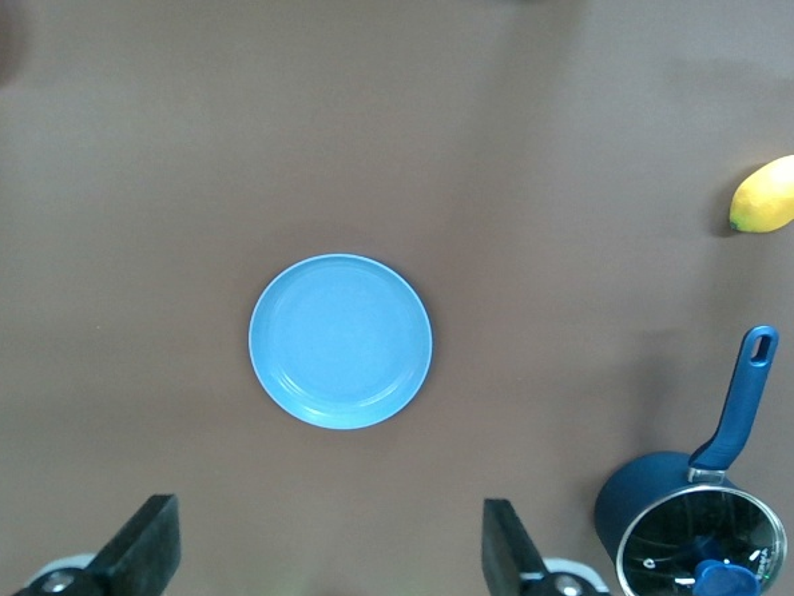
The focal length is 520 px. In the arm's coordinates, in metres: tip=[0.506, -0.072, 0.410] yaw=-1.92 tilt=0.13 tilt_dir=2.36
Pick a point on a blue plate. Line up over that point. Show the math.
Blue plate: at (341, 340)
Going straight down, the gripper lands at: (376, 290)
Gap right in the picture ≈ -0.039 m
Gap up in the picture ≈ -0.057 m
Picture right, in the arm's axes = (cos(yaw), sin(yaw)) = (cos(-1.92), sin(-1.92)) = (-0.342, -0.940)
Picture up, in the arm's axes = (-sin(yaw), cos(yaw)) = (0.940, -0.342)
Move = gap right * picture right + gap up * picture up = -0.039 * (-0.342, -0.940) + (-0.057) * (0.940, -0.342) = (-0.040, 0.056) m
New position = tip + move = (0.506, -0.072) + (-0.040, 0.056) = (0.466, -0.016) m
Distance to move = sqrt((-0.040)^2 + 0.056^2) = 0.069 m
Lined up before moving (within 0.02 m)? 0.069 >= 0.02, so no
